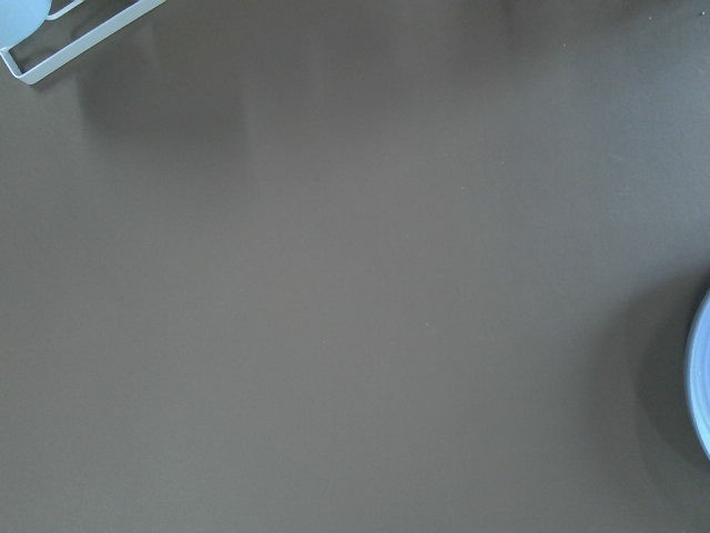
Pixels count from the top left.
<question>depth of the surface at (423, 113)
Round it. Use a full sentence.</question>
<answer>The distance from the camera to the surface at (423, 113) comes out to 15 in.</answer>
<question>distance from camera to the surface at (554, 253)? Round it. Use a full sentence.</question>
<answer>The camera sees the surface at (554, 253) at a depth of 15 in.</answer>
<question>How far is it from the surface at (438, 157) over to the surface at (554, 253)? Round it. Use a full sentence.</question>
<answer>As the crow flies, the surface at (438, 157) to the surface at (554, 253) is 4 in.</answer>
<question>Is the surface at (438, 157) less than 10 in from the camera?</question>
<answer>no</answer>
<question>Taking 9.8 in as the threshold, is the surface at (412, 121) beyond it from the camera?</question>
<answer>yes</answer>
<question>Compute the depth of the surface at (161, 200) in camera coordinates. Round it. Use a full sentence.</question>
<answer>The range from the camera to the surface at (161, 200) is 15 in.</answer>
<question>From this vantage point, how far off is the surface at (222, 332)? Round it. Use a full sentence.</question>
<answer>In this image, the depth of the surface at (222, 332) is roughly 15 in.</answer>
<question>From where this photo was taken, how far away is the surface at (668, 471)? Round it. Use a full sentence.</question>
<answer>From the lens, the surface at (668, 471) is about 15 in away.</answer>
